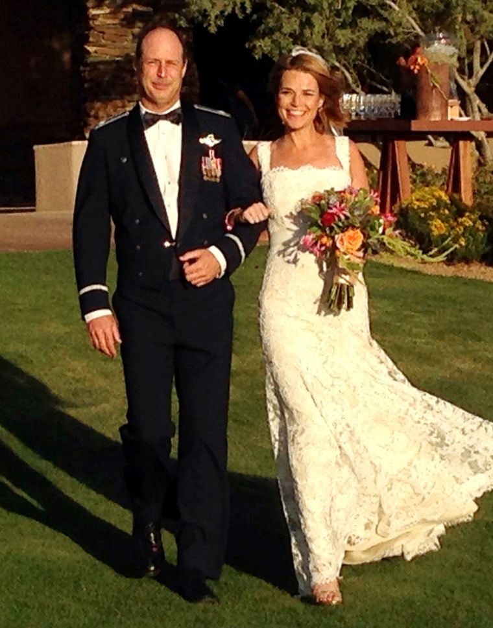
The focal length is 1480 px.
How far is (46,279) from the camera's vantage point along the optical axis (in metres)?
11.1

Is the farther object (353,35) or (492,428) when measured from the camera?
(353,35)

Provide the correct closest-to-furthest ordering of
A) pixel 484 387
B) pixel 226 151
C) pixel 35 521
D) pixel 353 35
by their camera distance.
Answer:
pixel 226 151 < pixel 35 521 < pixel 484 387 < pixel 353 35

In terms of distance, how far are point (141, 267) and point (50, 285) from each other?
5.91m

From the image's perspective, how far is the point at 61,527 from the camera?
20.6 feet

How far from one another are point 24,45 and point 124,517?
602 inches

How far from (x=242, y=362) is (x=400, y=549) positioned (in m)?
3.78

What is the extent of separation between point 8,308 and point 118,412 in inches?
94.7

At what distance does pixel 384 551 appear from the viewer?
5.73 meters

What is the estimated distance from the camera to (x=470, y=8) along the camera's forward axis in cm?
1486

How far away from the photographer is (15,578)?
18.4 feet

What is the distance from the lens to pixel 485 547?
603 cm

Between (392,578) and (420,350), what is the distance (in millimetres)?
4450

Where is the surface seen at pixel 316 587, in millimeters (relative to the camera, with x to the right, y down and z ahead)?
(248, 975, 5266)

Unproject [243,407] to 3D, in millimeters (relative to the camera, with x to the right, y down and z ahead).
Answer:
(-17, 530, 8391)

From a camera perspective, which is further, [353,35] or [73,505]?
[353,35]

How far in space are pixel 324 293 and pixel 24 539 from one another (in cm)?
171

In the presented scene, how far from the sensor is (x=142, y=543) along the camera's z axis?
546 centimetres

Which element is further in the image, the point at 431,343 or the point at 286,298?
the point at 431,343

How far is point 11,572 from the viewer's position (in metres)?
5.66

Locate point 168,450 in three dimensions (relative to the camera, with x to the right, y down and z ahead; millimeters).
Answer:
(-282, 498, 5371)

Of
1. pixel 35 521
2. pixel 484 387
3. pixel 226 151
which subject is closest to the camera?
pixel 226 151

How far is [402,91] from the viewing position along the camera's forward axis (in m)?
16.2
